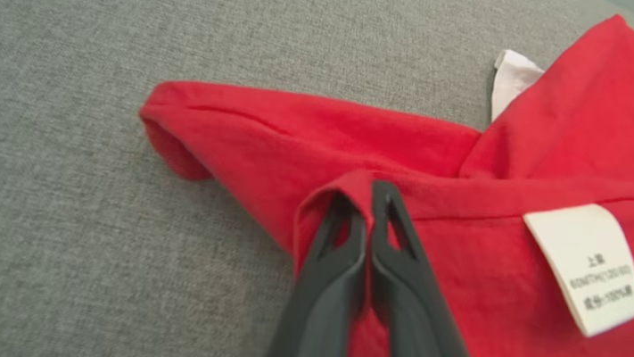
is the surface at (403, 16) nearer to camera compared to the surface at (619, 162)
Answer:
no
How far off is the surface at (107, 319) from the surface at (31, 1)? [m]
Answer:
0.115m
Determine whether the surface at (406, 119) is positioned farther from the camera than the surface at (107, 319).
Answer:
yes
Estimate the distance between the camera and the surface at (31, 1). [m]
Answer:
0.154m
